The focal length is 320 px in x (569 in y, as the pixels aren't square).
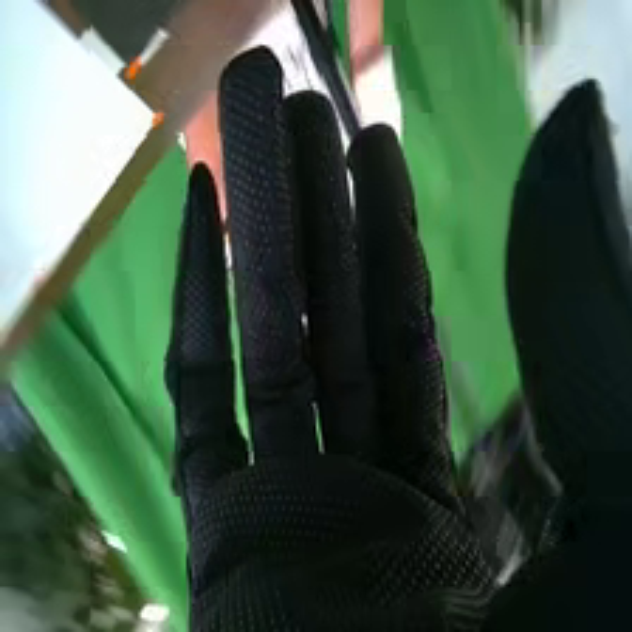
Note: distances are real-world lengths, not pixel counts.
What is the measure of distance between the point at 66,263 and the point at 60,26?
0.202 m

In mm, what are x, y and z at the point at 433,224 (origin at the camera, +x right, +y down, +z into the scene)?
(378, -167, 1056)

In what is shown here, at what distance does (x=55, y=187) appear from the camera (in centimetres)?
25.4

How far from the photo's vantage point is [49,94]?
0.201 metres

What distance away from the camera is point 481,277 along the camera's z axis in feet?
3.583

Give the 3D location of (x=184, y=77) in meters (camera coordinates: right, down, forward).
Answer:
(-0.130, -0.128, 0.306)

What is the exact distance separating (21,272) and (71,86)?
142mm

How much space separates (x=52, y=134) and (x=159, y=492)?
3.588 ft

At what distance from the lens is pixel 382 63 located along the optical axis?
28.79 inches

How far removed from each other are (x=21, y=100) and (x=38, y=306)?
0.666 ft

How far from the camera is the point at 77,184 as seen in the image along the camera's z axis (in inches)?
10.74

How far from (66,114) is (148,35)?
6.4cm

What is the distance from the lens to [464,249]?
107.8 centimetres

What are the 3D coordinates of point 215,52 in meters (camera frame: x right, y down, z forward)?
(-0.106, -0.152, 0.326)

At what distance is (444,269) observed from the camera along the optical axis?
108.9 centimetres

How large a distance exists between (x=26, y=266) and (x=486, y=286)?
1.169 m

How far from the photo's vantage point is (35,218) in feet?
0.846

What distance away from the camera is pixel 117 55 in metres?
0.225
